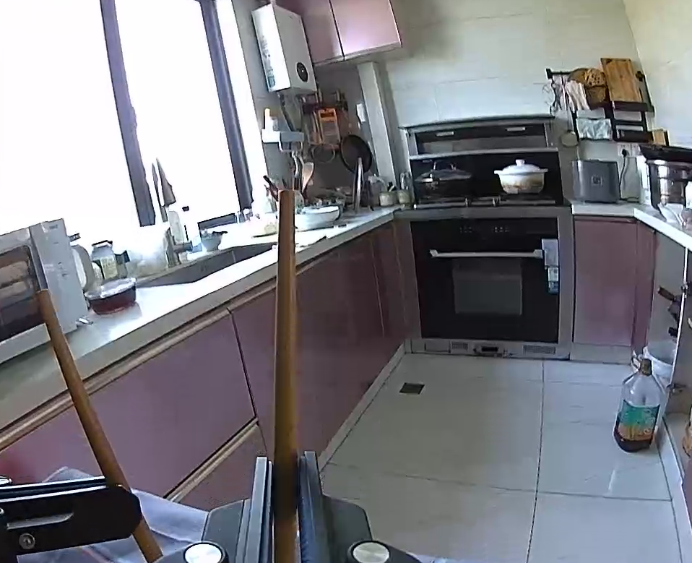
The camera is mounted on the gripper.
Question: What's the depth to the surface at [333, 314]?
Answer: 5.3 feet.

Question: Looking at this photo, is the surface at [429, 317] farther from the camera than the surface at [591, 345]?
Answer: Yes.

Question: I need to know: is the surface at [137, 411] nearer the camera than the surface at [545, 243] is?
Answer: Yes.

